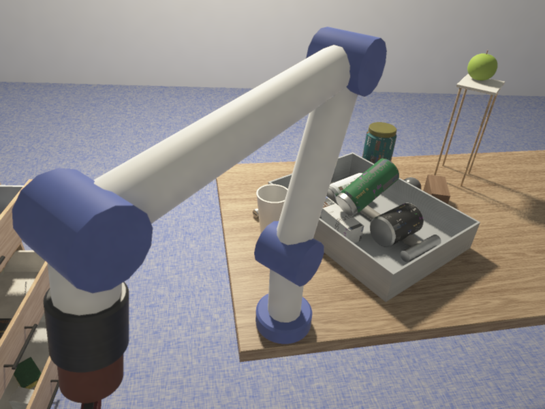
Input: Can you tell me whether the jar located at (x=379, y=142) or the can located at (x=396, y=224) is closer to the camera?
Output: the can
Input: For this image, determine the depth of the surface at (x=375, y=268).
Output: about 85.0 cm
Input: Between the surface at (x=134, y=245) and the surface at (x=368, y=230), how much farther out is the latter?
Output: about 68.0 cm
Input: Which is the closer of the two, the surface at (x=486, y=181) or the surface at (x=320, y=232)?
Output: the surface at (x=320, y=232)
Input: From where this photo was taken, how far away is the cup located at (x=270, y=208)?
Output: about 95.4 cm
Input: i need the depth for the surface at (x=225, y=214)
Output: about 107.8 cm
